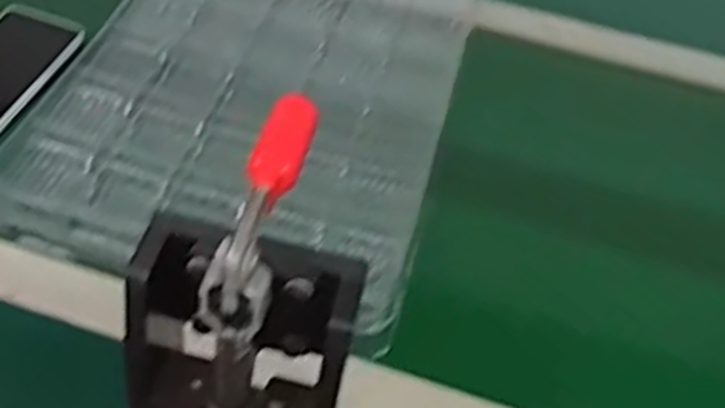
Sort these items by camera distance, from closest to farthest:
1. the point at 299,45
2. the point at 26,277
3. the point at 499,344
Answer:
1. the point at 26,277
2. the point at 299,45
3. the point at 499,344

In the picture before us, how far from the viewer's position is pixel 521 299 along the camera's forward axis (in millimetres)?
859

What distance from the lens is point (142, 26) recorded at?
0.757 m

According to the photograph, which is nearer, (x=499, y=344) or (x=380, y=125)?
(x=380, y=125)

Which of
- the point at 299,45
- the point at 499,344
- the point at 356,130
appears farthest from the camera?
the point at 499,344

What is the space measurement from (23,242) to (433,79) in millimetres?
356

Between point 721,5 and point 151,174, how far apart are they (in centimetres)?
80.9

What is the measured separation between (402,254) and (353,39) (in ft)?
0.807

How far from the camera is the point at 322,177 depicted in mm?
646

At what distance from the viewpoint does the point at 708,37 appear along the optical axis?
1146mm

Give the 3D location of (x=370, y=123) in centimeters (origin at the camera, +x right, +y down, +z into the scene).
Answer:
(0.6, -6.3, 69.3)

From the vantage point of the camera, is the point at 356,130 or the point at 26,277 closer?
the point at 26,277

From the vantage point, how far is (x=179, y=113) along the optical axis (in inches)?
27.62

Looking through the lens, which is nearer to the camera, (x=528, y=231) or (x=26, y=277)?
(x=26, y=277)

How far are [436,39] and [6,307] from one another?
1.423ft

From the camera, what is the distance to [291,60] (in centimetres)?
74.3

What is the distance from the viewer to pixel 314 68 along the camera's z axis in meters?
0.741

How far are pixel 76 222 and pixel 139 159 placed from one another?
8.1 cm

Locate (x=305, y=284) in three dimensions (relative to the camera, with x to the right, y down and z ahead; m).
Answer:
(-0.024, 0.033, 0.363)

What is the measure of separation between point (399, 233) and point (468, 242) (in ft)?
0.517

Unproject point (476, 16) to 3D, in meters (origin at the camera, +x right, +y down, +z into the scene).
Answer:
(0.108, -0.178, 0.832)

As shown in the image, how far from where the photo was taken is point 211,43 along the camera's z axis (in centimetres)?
74.9

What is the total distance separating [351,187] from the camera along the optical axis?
0.649 meters
